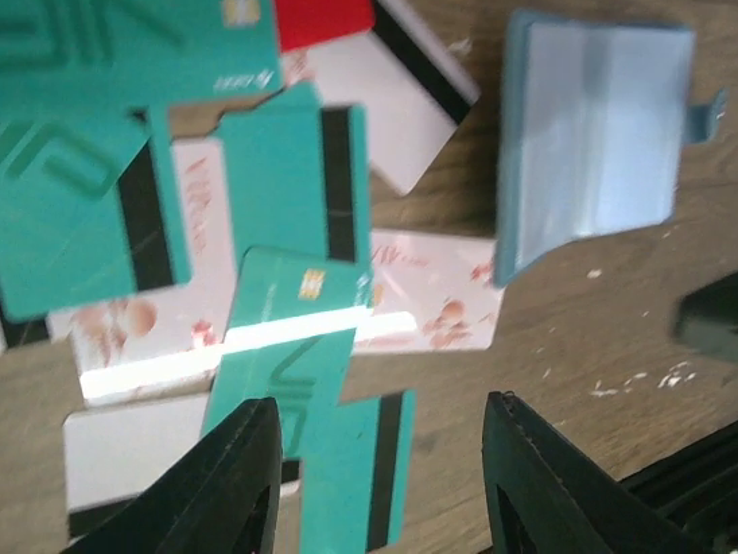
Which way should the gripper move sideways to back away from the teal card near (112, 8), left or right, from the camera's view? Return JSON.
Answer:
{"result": "right"}
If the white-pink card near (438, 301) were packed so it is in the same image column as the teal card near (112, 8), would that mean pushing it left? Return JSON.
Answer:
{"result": "yes"}
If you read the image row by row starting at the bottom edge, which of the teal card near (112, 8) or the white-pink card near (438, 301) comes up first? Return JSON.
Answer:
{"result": "the white-pink card"}
